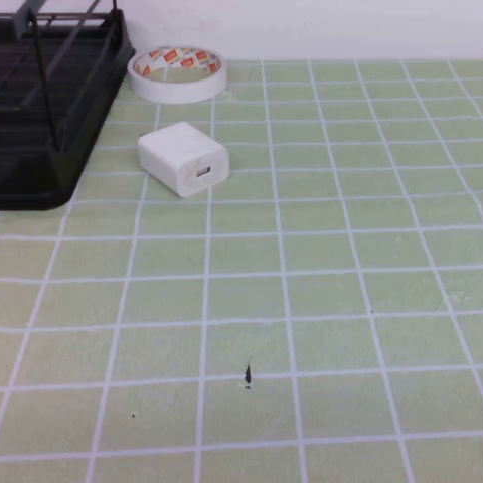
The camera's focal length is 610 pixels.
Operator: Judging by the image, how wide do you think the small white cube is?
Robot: 6.3 cm
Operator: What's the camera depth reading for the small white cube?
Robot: 44.3 cm
